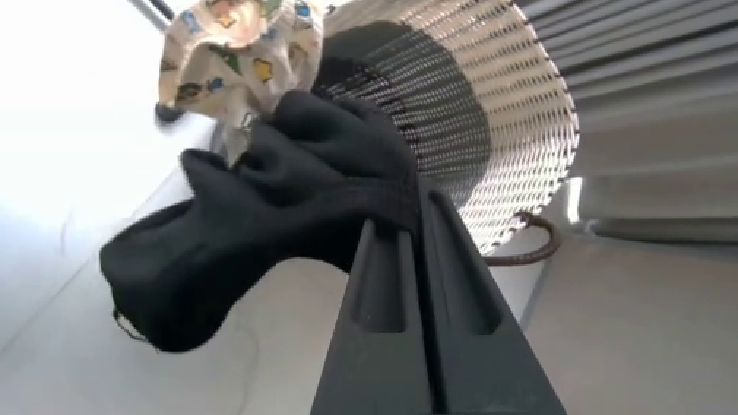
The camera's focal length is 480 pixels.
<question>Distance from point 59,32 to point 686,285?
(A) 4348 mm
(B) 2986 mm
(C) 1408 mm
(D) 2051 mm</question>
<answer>(C) 1408 mm</answer>
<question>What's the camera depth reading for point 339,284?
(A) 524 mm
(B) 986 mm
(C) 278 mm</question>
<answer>(B) 986 mm</answer>
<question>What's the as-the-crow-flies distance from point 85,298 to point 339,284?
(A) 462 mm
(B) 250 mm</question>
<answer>(A) 462 mm</answer>
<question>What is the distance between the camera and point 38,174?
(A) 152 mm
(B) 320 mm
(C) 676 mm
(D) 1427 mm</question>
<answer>(C) 676 mm</answer>
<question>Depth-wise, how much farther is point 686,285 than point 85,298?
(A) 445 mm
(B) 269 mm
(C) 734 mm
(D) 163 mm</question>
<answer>(A) 445 mm</answer>
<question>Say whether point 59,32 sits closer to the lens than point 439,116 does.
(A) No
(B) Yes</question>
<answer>(B) Yes</answer>
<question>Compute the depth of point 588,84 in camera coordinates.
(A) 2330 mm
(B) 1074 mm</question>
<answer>(B) 1074 mm</answer>
